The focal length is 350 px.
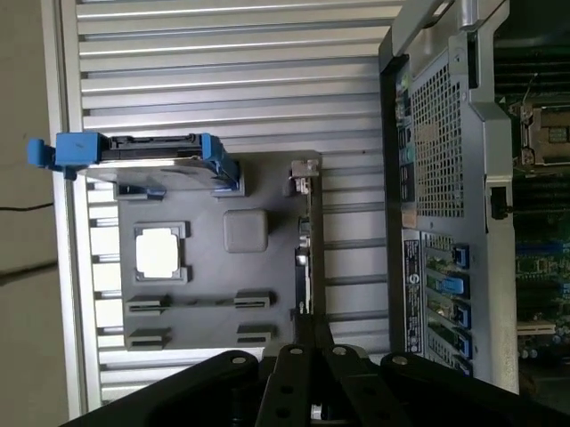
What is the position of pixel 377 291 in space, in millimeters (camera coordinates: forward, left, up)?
(382, -100, -81)

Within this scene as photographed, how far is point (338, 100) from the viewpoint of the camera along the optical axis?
1.238ft

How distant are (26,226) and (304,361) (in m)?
1.453

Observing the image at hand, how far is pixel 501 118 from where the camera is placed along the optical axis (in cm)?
20.9

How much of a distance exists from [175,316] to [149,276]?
5.2 cm

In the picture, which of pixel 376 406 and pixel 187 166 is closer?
pixel 376 406

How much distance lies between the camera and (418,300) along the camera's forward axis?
363mm

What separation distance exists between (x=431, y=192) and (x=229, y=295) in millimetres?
224

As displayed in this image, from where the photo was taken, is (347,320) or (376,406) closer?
(376,406)

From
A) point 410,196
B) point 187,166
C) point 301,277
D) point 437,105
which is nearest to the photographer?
point 187,166

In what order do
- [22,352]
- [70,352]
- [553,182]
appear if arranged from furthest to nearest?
[22,352], [70,352], [553,182]

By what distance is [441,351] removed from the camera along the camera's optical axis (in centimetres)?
32.4

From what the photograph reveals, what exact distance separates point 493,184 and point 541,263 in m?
0.218

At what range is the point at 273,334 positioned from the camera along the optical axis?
37.6 centimetres

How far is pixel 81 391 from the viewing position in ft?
1.260

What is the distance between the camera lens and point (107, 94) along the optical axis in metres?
0.376

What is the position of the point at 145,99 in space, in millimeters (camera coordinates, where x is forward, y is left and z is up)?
(376, 151, 127)

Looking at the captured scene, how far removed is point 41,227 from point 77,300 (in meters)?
1.056

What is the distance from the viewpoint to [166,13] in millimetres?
375

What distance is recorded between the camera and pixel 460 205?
24.0 cm

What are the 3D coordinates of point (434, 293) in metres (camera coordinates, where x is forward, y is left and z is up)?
(0.333, -0.141, -0.072)

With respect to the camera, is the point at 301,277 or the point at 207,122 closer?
the point at 301,277

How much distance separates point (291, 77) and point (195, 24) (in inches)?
4.66
